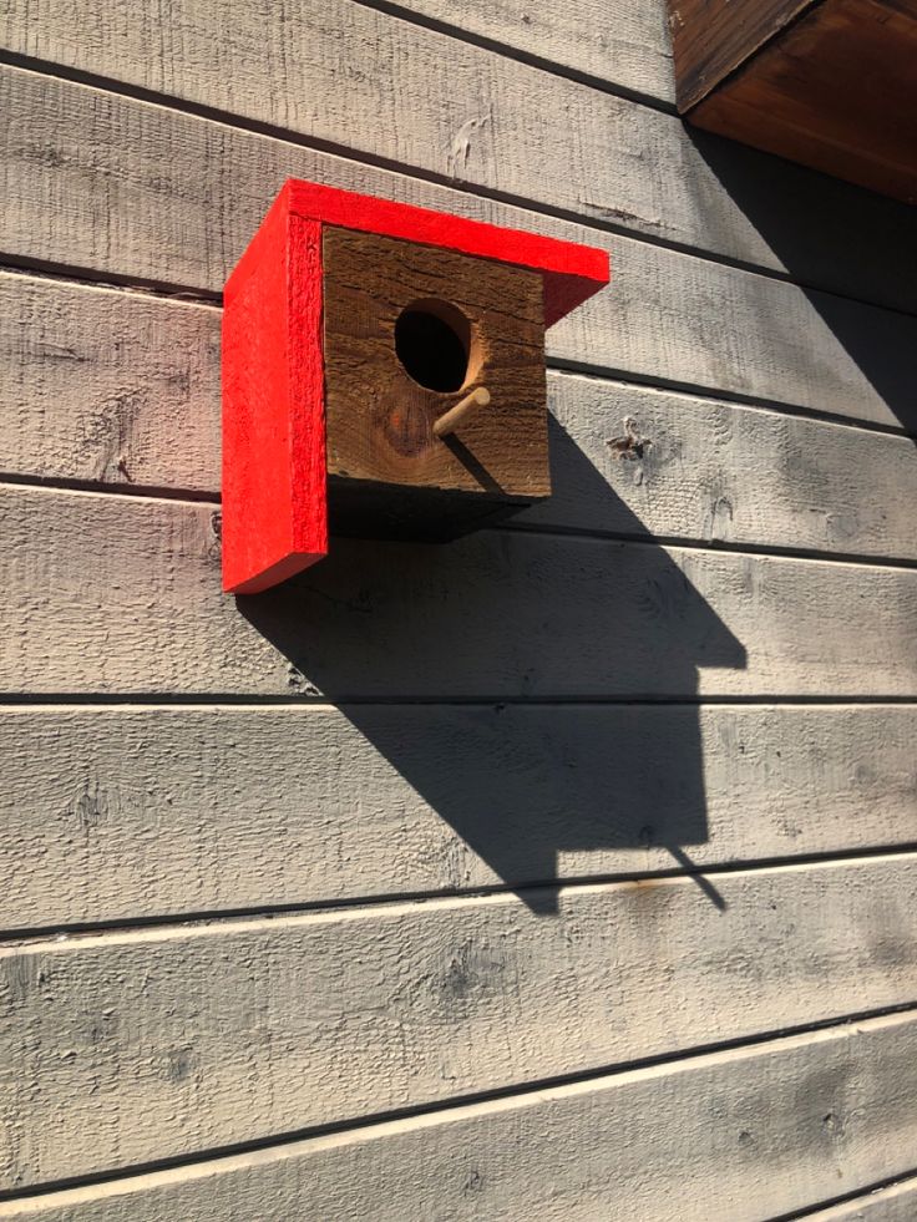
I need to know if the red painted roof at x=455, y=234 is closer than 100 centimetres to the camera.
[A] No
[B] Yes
B

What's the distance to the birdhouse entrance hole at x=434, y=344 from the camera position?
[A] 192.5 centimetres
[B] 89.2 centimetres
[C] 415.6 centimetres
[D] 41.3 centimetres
B

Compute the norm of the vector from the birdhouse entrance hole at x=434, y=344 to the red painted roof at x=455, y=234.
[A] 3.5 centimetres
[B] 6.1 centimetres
B

